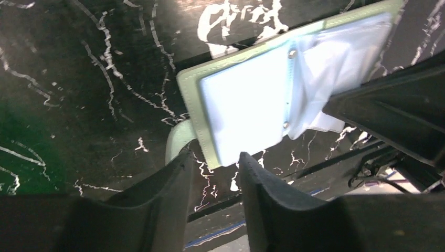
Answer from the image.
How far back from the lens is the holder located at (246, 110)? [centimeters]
16.9 centimeters
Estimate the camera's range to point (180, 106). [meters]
0.155 meters
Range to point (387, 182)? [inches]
16.2 inches
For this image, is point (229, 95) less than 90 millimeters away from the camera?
no
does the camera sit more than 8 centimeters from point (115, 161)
yes
